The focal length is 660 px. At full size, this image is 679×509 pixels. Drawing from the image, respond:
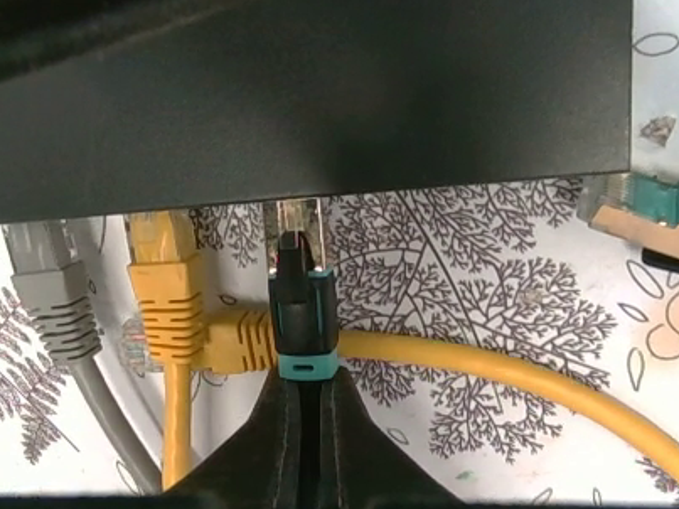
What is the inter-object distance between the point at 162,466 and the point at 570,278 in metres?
0.100

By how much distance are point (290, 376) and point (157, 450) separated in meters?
0.060

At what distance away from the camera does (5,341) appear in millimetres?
166

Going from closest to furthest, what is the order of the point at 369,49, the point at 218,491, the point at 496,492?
the point at 218,491, the point at 369,49, the point at 496,492

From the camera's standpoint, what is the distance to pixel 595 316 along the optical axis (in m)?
0.137

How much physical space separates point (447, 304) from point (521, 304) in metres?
0.015

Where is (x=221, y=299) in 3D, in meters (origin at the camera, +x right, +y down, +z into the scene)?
(-0.027, 0.010, 0.151)

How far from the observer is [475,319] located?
14.2 centimetres

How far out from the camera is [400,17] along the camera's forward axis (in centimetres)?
10.4

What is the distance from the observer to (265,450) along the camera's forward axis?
9.2cm

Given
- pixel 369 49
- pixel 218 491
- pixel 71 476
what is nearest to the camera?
pixel 218 491

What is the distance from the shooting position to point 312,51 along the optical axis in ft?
0.352

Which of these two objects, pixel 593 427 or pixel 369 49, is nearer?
pixel 369 49

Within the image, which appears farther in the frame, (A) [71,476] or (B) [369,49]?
(A) [71,476]

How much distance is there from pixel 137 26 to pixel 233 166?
60mm

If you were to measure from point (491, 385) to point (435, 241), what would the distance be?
0.113 feet

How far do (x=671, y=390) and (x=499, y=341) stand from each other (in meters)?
0.037

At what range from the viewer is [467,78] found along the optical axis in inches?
4.12

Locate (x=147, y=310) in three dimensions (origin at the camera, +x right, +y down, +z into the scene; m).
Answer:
(-0.040, 0.012, 0.137)

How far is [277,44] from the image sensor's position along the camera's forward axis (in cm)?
10.8

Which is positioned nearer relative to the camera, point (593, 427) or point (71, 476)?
point (593, 427)

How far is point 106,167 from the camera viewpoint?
119mm

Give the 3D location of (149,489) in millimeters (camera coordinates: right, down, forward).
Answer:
(-47, 58, 158)
